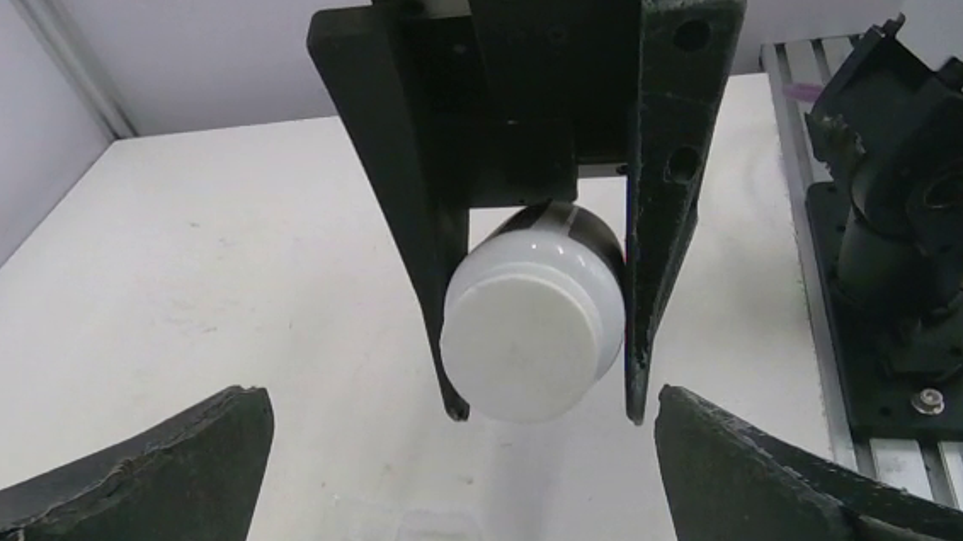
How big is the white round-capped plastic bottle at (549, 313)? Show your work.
True size ≈ 4.8 cm
Edges: (444, 313), (623, 313)
Apparent size = 623 - 444 = 179 px
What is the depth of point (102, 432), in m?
0.460
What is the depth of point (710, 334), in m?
0.400
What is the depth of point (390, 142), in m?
0.175
